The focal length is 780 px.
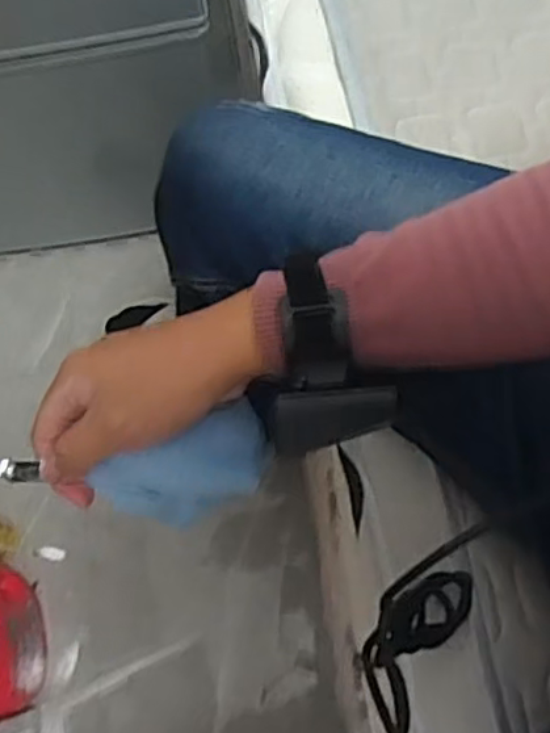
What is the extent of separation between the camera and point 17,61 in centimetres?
69.4

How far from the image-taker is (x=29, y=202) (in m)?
1.043

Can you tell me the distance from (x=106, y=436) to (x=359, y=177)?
0.213 metres

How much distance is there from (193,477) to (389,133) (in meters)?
0.324

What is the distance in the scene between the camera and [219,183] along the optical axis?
486mm

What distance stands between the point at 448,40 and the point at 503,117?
86 millimetres

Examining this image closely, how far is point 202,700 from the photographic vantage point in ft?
3.318

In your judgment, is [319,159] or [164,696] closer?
[319,159]

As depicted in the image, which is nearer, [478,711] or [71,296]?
[478,711]

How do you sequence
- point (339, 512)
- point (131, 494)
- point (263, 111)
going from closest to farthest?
point (131, 494) → point (263, 111) → point (339, 512)

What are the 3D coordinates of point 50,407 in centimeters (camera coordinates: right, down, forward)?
(-12.9, 2.0, 45.6)

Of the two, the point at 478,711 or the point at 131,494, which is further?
the point at 478,711

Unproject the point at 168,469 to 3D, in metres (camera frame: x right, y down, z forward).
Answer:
(-0.060, 0.054, 0.458)

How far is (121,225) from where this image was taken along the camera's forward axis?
43.84 inches

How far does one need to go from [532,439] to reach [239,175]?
23.5 centimetres

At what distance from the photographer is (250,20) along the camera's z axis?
641 mm

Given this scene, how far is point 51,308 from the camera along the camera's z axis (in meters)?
1.087

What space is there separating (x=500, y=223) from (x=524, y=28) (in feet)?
1.111

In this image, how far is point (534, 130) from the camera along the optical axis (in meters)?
0.613

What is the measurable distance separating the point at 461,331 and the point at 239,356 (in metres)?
0.119

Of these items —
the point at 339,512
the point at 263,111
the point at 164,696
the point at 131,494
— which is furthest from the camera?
the point at 164,696

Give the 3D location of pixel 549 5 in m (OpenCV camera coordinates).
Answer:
(0.243, -0.317, 0.641)

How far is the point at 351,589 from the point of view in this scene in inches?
22.42
